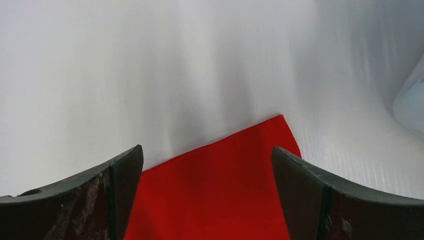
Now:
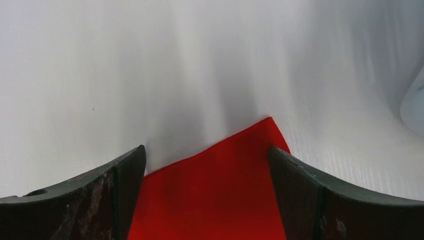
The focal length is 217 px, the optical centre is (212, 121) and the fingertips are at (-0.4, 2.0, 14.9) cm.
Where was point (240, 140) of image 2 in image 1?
[251, 134]
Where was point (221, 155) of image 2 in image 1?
[230, 148]
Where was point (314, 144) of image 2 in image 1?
[318, 140]
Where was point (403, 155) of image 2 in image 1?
[397, 149]
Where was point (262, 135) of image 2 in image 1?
[271, 131]
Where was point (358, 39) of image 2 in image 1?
[357, 44]
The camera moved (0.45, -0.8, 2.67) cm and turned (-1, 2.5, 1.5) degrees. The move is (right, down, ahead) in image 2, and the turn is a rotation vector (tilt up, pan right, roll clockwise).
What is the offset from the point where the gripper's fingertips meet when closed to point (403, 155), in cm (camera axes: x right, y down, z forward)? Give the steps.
Match in image 1: (397, 149)
Lens distortion: small
Corrected for the turn = (397, 149) rotated by (1, -2.5, -1.5) degrees = (381, 140)
Disparity in x = 381 - 403 = -22 px
Pixels from centre = 381 - 212 = 169 px
Depth = (focal length * move right - pixels from centre * move ahead) / disparity = (217 * 0.45 - 169 * 2.67) / (-22) = (97.65 - 451.23) / (-22) = -353.58 / (-22) = 16.1 cm
Right of the camera: about 14.4 cm
Down from the camera: about 2.6 cm
Offset = (right, down, depth) - fingertips = (14.4, 2.6, 16.1) - (-0.4, 2.0, 14.9) = (14.8, 0.6, 1.2) cm
Is that point where the fingertips would close? no
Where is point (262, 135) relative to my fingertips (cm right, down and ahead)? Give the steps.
Match in image 1: (271, 131)
Lens distortion: small
Corrected for the turn = (271, 131) rotated by (1, -2.5, -1.5) degrees = (261, 126)
Disparity in y = 126 - 135 = -9 px, too small to triangulate
Estimated depth: about 15.0 cm
Right of the camera = (x - centre x) * depth / focal length = (262 - 212) * 15.0 / 217 = 3.5 cm
Down from the camera = (y - centre y) * depth / focal length = (135 - 121) * 15.0 / 217 = 1.0 cm
Offset = (right, down, depth) - fingertips = (3.5, 1.0, 15.0) - (-0.4, 2.0, 14.9) = (3.9, -1.0, 0.1) cm
Is that point where the fingertips would close? maybe
